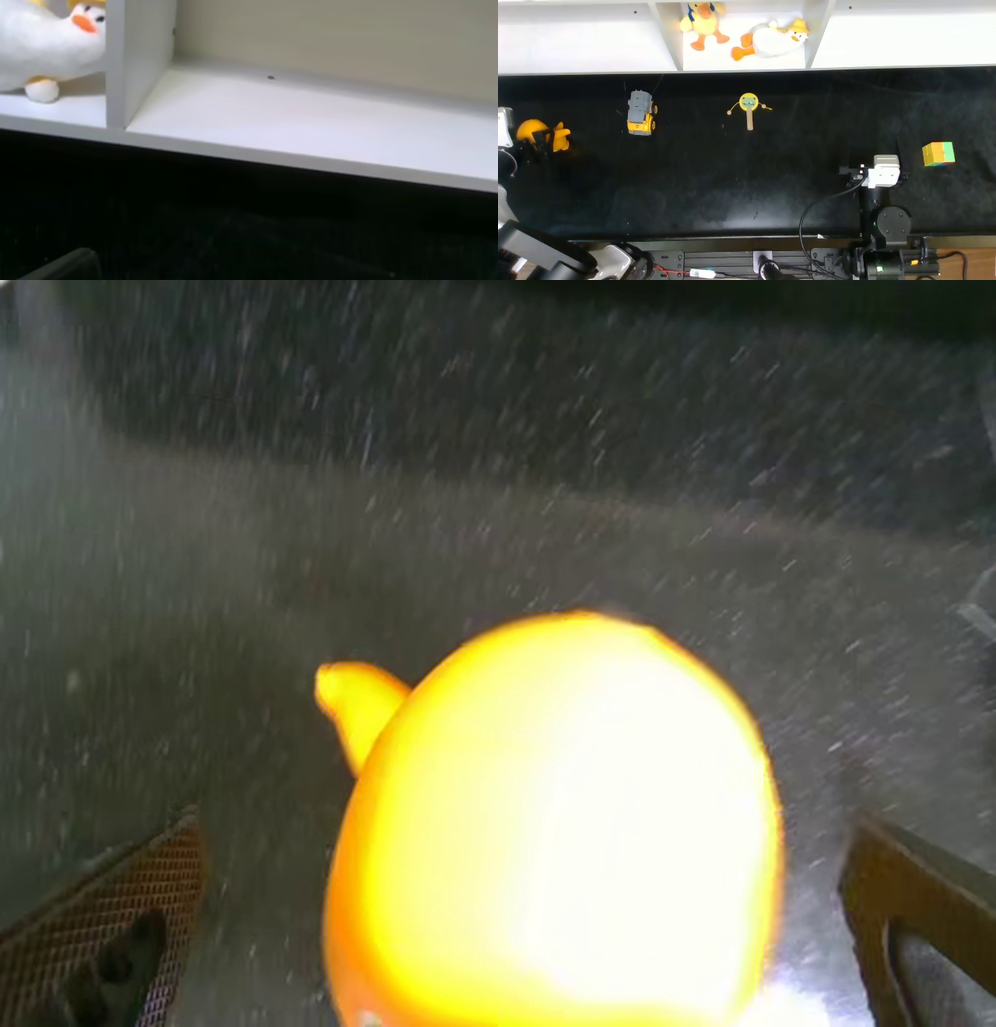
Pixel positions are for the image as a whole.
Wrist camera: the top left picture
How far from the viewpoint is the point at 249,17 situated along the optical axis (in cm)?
44.5

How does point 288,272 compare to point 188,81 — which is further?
point 188,81

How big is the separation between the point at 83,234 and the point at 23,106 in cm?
10.4

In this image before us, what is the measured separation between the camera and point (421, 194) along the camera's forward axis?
414mm

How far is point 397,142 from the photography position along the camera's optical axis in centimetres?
34.5

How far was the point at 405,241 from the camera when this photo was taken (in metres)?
0.354

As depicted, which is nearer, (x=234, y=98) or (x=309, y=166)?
(x=309, y=166)

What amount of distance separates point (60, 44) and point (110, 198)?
13.6 cm

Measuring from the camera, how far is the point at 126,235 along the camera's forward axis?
1.088 ft

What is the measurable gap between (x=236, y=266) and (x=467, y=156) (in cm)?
22.0

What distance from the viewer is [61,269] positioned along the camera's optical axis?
0.287 ft

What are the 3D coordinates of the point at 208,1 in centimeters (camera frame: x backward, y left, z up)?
(-43.9, 4.2, 14.7)

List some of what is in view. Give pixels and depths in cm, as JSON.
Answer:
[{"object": "upright divider", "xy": [141, 13], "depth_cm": 30.8}, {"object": "white shelf", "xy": [400, 137], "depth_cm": 35.6}, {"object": "white duck", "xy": [19, 38], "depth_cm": 29.6}]

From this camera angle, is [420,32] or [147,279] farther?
[420,32]

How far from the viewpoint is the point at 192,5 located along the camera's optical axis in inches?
17.39

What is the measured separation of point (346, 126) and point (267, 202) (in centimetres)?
10.3

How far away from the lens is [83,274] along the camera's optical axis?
0.095 metres

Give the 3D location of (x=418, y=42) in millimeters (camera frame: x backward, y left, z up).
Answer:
(-445, -195, 113)
